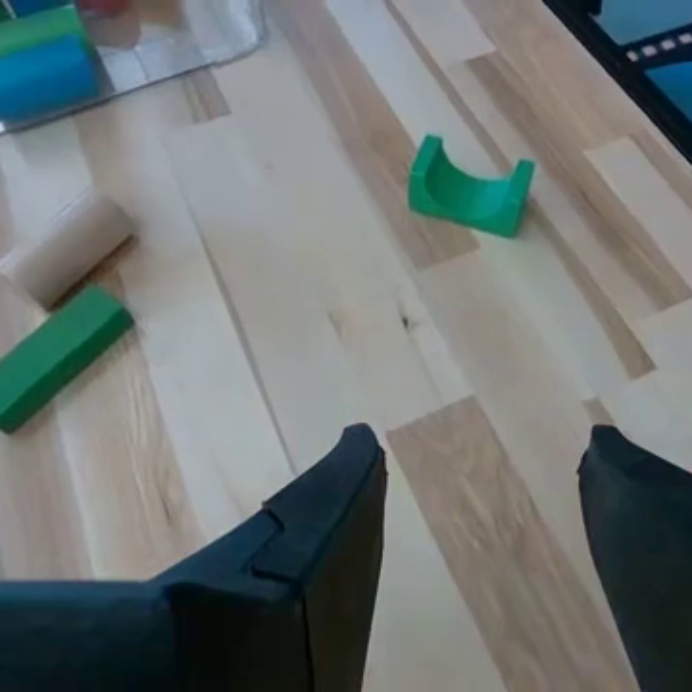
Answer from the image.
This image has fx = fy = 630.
[request] If you stood in front of the camera, facing it, which way, right or left, would you turn your head to look straight at the tan cylinder at (47, 266)?
[reply] right
[request] Hooking the blue cylinder at (39, 79) and towing it rightward across the picture would take it which way, away from the centre or toward the centre?
[reply] toward the centre
[request] Suppose the green bar block at (81, 329) gets nudged to the right in the picture; would it end up more centred?
[reply] yes
[request] Which border of the frame, left or right, lies furthest from the blue cylinder at (39, 79)?
[reply] right
[request] To get rid of the tan cylinder at (47, 266) with a single half-width crop, which side should I cut away, left or right?
[reply] left
